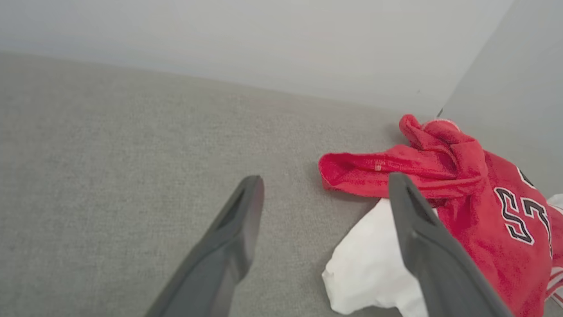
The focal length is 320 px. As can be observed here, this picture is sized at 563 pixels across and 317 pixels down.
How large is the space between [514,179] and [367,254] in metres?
0.197

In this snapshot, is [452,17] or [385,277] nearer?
[385,277]

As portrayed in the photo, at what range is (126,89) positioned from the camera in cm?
36.3

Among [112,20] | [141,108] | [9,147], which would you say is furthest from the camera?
[112,20]

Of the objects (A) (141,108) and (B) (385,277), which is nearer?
(B) (385,277)

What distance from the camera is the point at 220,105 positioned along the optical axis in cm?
37.5

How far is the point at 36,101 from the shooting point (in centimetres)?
32.3

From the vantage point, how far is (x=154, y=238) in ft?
0.797

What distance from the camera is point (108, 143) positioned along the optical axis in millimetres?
299

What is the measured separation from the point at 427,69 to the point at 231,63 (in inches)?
17.07

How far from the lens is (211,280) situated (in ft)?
0.235

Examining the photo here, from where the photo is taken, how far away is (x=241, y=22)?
1.771 feet

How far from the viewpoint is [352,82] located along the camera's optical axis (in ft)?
2.199

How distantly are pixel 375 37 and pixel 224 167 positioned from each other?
0.455m

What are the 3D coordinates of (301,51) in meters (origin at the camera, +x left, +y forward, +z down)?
(-0.037, 0.597, -0.206)

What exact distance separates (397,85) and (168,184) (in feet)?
1.917

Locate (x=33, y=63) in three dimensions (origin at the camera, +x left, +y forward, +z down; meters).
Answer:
(0.267, 0.367, -0.103)

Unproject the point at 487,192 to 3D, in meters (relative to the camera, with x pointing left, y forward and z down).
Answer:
(-0.203, 0.290, 0.035)

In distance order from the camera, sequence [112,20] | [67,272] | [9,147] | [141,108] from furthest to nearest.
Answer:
[112,20]
[141,108]
[9,147]
[67,272]

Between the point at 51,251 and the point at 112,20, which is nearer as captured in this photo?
the point at 51,251

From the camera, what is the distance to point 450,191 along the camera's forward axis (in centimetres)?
29.0

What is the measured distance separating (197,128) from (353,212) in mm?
176

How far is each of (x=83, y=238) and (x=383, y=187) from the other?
23.2 cm
